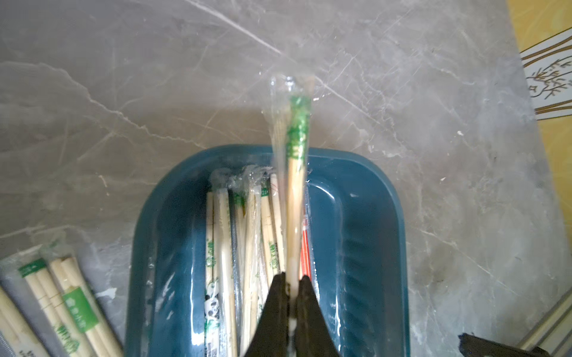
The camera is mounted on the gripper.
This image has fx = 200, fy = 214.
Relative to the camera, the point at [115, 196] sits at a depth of 14.5 cm.
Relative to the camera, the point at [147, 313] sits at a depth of 9.9 cm.
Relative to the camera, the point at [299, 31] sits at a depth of 20.0 cm.
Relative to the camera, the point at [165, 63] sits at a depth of 16.1 cm.
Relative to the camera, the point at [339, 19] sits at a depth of 21.5 cm.
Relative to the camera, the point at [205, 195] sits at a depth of 15.4 cm.
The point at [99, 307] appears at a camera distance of 13.9 cm.
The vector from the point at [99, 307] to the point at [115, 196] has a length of 7.2 cm.
